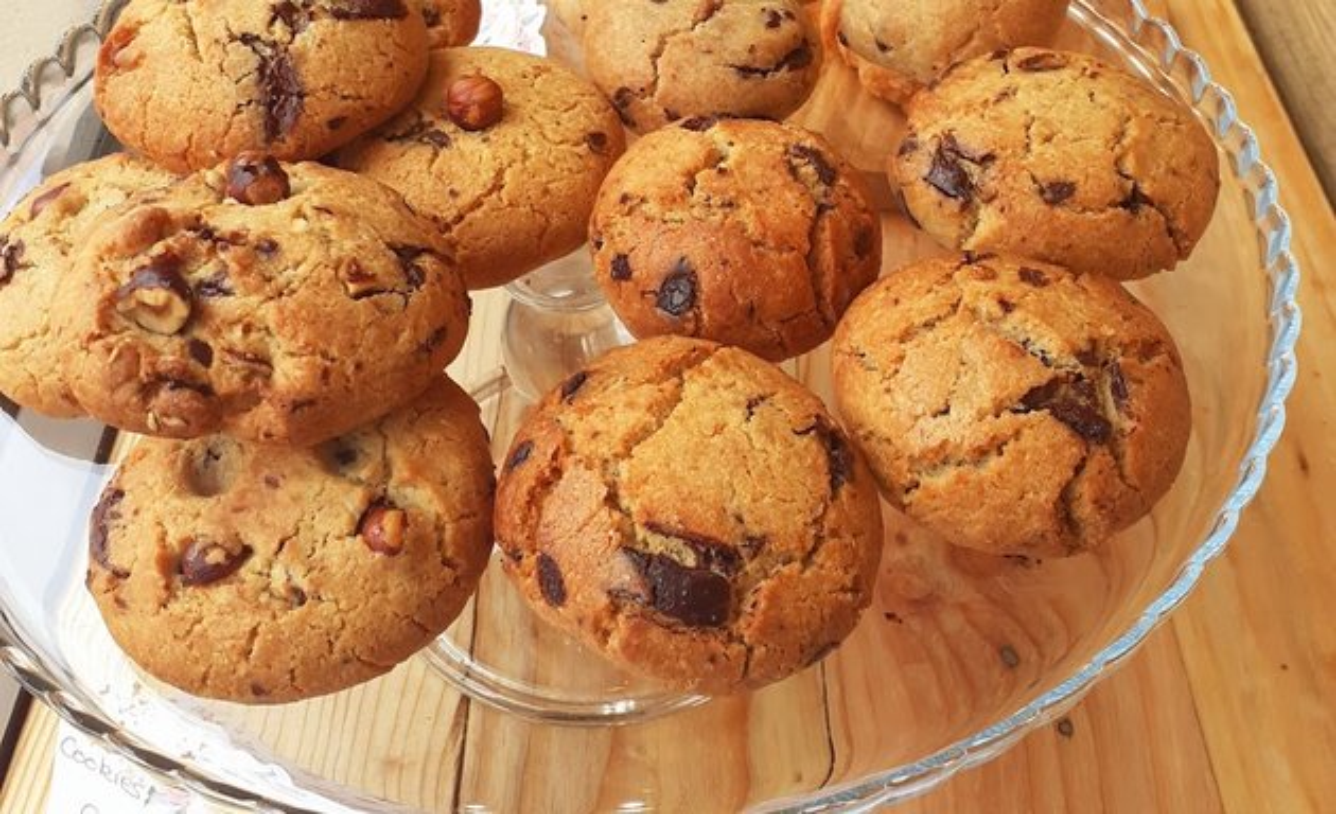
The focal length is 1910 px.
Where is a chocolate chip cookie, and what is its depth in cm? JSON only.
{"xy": [261, 304], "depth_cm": 36.1}
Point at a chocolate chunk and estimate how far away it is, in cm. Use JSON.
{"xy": [683, 590], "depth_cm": 35.4}
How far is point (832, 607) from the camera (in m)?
0.366
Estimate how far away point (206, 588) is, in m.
0.376
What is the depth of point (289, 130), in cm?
41.7
